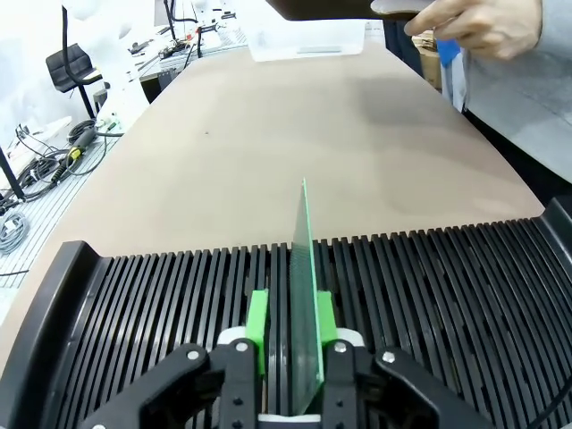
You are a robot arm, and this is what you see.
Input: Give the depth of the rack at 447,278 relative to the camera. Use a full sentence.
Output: The camera sees the rack at 447,278 at a depth of 205 mm.
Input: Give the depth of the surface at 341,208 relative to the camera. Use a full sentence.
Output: The camera sees the surface at 341,208 at a depth of 304 mm.
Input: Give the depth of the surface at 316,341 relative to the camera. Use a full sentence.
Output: The camera sees the surface at 316,341 at a depth of 101 mm.
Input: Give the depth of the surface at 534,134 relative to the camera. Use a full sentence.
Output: The camera sees the surface at 534,134 at a depth of 329 mm.
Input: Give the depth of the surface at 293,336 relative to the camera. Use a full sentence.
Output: The camera sees the surface at 293,336 at a depth of 188 mm.
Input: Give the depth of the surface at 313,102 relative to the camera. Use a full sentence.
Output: The camera sees the surface at 313,102 at a depth of 513 mm.
